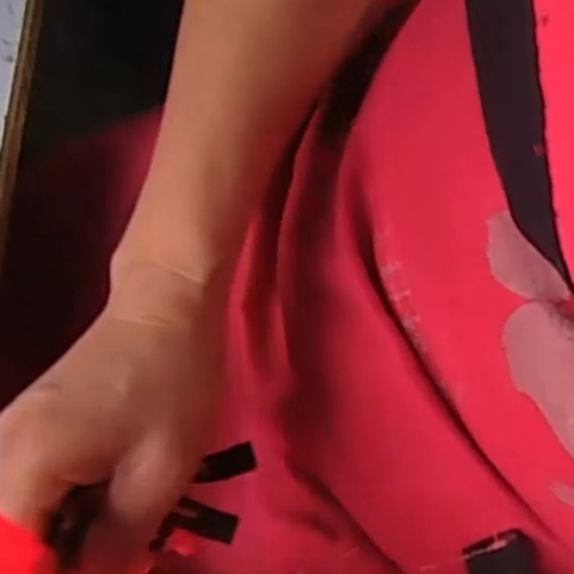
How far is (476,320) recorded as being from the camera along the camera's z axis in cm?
29.1

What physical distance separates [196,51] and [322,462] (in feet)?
0.609

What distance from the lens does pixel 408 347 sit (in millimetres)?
335

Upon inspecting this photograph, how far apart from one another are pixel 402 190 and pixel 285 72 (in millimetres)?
70

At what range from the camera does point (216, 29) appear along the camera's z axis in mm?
327

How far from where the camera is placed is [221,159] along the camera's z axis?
0.307 metres

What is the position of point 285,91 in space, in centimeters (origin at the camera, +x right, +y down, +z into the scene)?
(-0.1, -8.1, 33.8)

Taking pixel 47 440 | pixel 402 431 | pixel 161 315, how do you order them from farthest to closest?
pixel 402 431 > pixel 161 315 > pixel 47 440

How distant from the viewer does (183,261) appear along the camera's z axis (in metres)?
0.306

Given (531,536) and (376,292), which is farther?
(376,292)

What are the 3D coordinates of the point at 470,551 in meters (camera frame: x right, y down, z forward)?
(0.068, 0.099, 0.326)

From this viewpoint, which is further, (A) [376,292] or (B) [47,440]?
(A) [376,292]

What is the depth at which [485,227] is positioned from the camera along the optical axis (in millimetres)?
280

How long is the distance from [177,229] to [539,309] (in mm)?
130

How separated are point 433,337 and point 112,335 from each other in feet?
0.393

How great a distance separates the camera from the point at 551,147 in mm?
217

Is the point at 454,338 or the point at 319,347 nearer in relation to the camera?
the point at 454,338

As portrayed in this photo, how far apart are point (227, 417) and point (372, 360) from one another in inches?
3.86

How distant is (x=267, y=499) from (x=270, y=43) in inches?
8.35

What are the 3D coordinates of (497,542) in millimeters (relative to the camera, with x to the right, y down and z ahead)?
(76, 93, 319)

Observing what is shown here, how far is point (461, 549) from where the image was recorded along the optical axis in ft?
1.076

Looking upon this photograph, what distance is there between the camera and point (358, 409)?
0.357 meters

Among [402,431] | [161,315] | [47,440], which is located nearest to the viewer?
[47,440]
